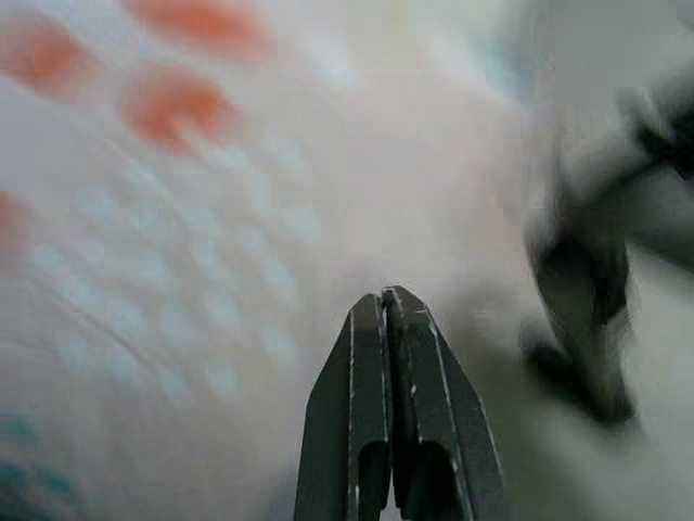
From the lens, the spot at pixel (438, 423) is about 0.067 m away.
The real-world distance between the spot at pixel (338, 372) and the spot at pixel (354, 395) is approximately 0.006 m.
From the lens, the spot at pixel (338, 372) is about 0.076 m away.
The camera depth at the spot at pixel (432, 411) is 0.068 m.
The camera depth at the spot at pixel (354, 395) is 0.071 m.
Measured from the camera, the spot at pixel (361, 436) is 0.066 m away.
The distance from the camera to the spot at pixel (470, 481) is 0.062 m.
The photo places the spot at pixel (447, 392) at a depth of 0.072 m.
